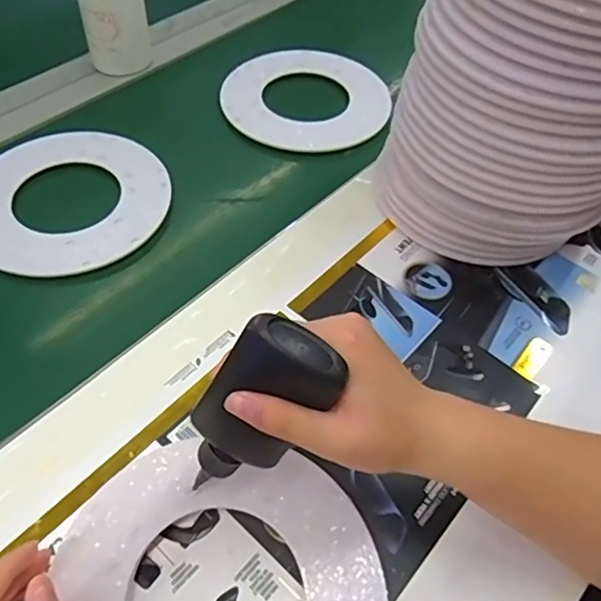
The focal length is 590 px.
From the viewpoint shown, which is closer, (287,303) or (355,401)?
(355,401)

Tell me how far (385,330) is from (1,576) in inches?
12.49

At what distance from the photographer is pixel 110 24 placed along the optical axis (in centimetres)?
64.6

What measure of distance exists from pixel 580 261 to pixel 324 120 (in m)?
0.295

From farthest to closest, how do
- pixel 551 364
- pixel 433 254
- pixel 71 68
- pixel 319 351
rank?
pixel 71 68, pixel 433 254, pixel 551 364, pixel 319 351

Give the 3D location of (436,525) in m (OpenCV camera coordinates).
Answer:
(0.089, 0.147, 0.400)

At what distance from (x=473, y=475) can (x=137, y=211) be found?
376 millimetres

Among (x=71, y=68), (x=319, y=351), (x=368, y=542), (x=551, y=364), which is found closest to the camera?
(x=319, y=351)

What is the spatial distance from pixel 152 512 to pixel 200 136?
0.402 meters

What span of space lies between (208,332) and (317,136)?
0.270m

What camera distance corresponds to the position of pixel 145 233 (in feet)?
1.772

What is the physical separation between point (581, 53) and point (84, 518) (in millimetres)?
418

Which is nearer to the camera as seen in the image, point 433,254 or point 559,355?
point 559,355

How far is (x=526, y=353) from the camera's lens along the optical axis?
19.26 inches

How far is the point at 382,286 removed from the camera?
1.706ft

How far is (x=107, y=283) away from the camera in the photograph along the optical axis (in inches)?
20.63

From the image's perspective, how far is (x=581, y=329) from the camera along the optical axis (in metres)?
0.502

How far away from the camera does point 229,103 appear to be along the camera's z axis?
0.668 m

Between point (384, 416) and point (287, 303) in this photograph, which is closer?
point (384, 416)

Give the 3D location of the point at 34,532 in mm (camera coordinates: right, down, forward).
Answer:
(-169, 147, 376)

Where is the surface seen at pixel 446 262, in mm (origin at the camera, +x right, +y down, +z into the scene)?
(131, -35, 539)

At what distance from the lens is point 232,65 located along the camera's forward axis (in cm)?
71.0

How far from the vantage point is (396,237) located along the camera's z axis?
55.5cm
